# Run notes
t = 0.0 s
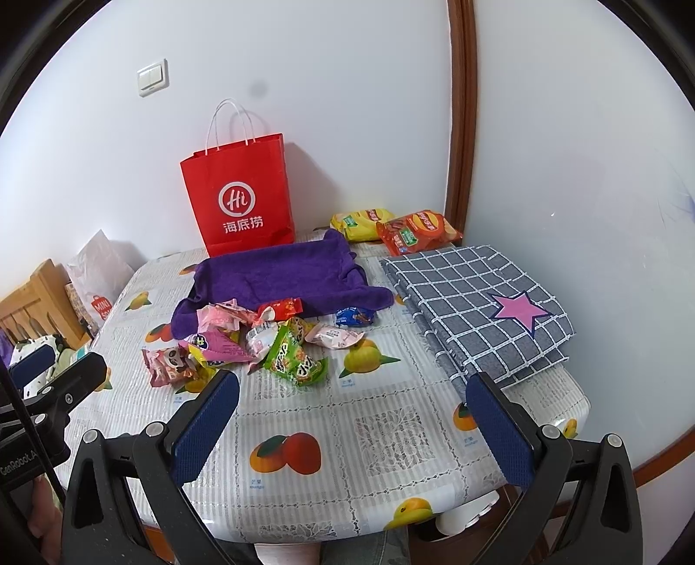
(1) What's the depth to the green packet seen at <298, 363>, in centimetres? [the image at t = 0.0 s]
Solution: It's roughly 31.3 centimeters from the lens.
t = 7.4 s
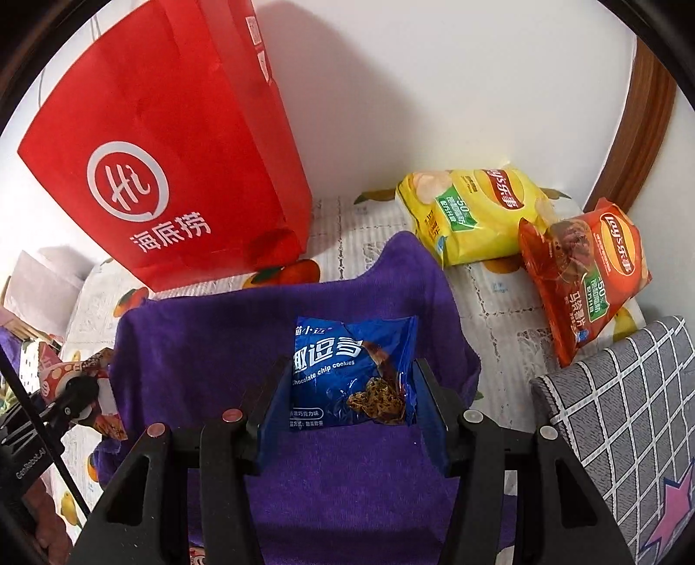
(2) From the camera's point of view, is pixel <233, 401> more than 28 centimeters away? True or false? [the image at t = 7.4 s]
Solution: False.
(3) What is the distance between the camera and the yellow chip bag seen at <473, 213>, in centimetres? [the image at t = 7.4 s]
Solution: The camera is 20.6 centimeters from the yellow chip bag seen at <473, 213>.
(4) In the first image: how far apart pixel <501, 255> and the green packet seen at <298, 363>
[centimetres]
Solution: I'd say 46.9 centimeters.
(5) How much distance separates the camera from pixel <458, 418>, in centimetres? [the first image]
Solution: Its depth is about 28.4 centimeters.
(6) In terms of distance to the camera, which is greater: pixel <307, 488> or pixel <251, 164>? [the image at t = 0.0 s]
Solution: Pixel <251, 164>, I'd say.
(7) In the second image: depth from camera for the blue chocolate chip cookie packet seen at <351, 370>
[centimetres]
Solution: 10.4 centimeters or so.
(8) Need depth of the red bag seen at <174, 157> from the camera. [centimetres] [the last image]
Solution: It's about 13.0 centimeters away.
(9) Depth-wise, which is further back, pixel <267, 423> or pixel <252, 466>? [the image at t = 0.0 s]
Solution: Pixel <267, 423> is further away.
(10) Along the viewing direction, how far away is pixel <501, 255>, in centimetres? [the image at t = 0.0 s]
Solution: 51.3 centimeters.
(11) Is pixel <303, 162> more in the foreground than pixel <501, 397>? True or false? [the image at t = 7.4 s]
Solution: False.
